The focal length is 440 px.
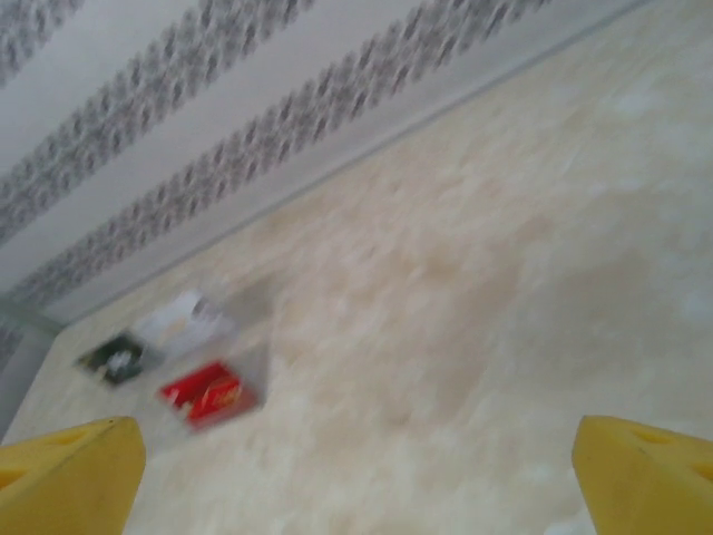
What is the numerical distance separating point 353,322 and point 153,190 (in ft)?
1.341

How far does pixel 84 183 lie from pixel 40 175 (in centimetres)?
5.7

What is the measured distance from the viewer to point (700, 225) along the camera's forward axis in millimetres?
275

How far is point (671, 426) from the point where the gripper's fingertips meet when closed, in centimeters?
21.5

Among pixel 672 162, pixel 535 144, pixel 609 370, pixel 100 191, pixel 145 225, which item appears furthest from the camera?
pixel 145 225

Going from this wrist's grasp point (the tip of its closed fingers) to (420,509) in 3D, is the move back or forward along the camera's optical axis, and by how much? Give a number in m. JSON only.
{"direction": "forward", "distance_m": 0.180}

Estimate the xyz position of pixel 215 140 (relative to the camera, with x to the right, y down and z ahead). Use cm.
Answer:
(-18.6, -17.3, 57.5)

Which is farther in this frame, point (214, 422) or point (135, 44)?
point (135, 44)

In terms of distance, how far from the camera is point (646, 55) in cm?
38.5

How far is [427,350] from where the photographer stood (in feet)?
1.112

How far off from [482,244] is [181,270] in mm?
487

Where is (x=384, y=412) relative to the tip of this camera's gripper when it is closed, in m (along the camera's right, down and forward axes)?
(0.021, 0.070, 0.235)

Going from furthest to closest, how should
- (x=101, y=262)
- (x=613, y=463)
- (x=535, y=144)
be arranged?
(x=101, y=262), (x=535, y=144), (x=613, y=463)

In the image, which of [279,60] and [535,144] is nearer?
[535,144]

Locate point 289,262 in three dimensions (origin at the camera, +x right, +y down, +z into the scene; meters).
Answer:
(-0.080, -0.012, 0.517)

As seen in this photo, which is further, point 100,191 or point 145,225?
point 145,225

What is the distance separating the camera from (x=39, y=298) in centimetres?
81.5

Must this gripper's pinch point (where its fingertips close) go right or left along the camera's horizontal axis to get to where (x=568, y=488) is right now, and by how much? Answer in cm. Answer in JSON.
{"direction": "right", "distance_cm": 11.5}

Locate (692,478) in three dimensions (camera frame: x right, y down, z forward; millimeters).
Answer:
(50, 31, 65)

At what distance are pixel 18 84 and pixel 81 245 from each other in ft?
0.903

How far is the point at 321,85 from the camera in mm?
521

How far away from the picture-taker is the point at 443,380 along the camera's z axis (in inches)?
12.43

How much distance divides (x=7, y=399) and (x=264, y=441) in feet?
2.176

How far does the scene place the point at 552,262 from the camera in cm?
32.0

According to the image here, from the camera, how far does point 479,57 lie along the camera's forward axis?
49.4 centimetres

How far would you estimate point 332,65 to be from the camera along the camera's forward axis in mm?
504

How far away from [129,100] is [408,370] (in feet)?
1.538
